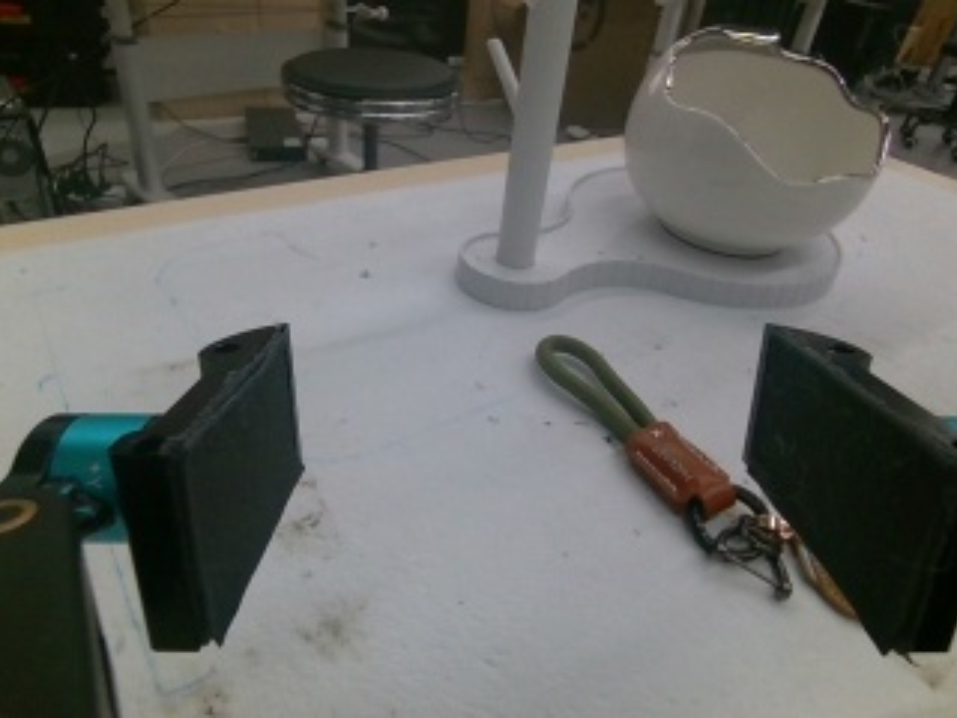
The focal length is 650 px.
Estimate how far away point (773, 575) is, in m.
0.209
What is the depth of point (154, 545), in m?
0.070
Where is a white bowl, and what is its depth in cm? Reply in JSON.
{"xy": [755, 183], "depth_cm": 31.6}
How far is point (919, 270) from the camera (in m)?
0.413
